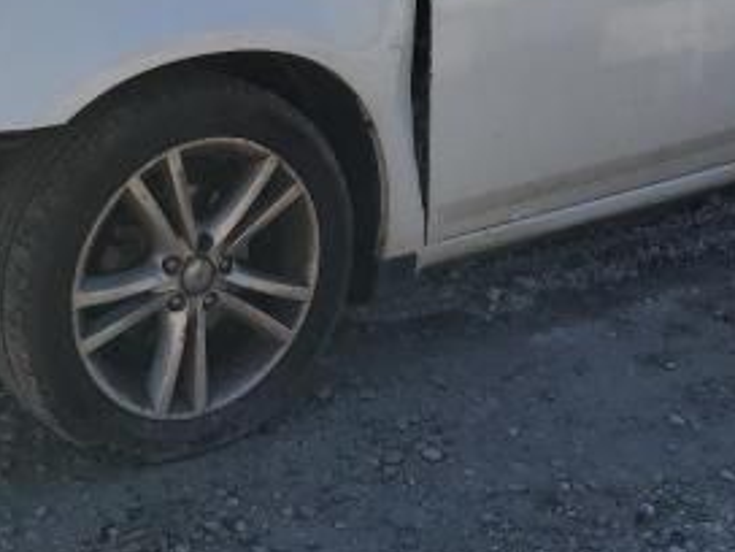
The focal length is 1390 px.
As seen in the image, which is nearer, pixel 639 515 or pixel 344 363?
pixel 639 515

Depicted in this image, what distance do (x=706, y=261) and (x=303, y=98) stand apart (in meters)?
1.71

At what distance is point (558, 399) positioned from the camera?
342 cm

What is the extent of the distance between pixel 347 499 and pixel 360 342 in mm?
751

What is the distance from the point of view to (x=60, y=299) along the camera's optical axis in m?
2.72

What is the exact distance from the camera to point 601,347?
3690 mm

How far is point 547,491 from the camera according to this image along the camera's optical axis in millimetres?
3032

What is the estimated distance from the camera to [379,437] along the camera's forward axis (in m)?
3.21

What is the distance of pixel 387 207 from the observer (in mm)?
3203

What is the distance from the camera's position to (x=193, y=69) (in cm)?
283

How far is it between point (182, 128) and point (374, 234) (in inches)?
25.4

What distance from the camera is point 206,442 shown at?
3058 mm

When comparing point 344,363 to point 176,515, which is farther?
point 344,363

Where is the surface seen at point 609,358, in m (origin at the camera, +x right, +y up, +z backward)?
(0.62, -0.21, -3.64)

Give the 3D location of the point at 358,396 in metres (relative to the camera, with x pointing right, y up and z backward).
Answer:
(-0.02, -0.29, -3.38)

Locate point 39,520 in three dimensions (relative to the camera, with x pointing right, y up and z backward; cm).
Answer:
(-66, -49, -282)

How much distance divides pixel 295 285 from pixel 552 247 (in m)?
1.42

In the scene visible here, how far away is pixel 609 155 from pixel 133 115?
1403 mm

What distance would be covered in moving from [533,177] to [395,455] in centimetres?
79

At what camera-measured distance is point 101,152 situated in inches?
105
